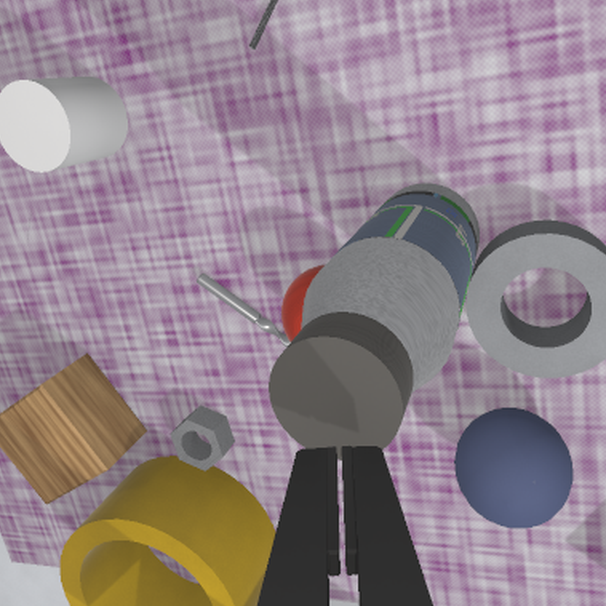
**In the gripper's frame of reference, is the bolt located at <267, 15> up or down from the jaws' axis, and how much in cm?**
That's 6.1 cm up, gripper frame.

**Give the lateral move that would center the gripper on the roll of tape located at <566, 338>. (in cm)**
8.8 cm right, approximately.

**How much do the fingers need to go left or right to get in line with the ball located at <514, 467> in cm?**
Best guess: 6.5 cm right.

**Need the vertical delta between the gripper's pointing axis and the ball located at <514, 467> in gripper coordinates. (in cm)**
Nudge it 8.0 cm down.

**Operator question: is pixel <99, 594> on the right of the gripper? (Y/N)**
N

